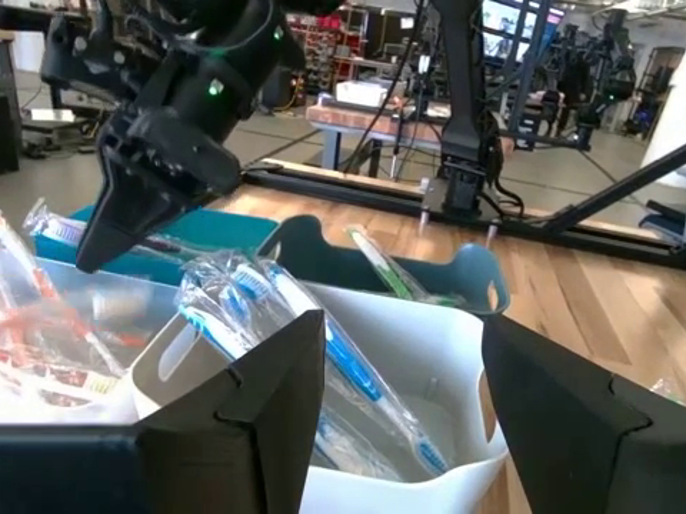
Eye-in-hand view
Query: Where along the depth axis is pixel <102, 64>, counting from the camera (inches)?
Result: 10.7 inches
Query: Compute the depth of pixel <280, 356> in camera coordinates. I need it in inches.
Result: 3.2 inches
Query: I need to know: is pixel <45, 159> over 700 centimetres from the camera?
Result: No
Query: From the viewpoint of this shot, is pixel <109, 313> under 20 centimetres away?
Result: No
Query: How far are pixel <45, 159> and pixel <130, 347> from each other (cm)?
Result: 385.3 centimetres
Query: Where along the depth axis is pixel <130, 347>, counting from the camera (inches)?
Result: 13.2 inches
